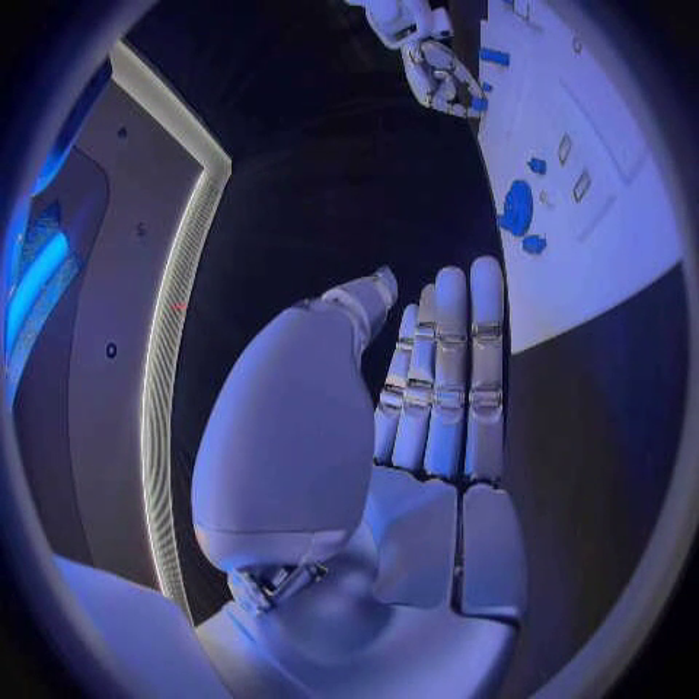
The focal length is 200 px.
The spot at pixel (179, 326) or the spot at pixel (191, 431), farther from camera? the spot at pixel (179, 326)
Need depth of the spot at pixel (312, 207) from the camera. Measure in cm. 83.7 cm
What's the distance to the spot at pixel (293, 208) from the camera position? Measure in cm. 88.3 cm
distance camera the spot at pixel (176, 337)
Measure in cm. 100.9 cm
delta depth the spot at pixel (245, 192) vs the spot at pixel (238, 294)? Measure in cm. 19.8 cm
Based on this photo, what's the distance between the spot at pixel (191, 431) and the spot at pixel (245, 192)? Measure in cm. 128.3 cm
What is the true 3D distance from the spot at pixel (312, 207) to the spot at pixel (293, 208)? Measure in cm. 12.2 cm
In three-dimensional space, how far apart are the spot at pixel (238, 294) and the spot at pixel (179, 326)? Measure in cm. 58.8 cm
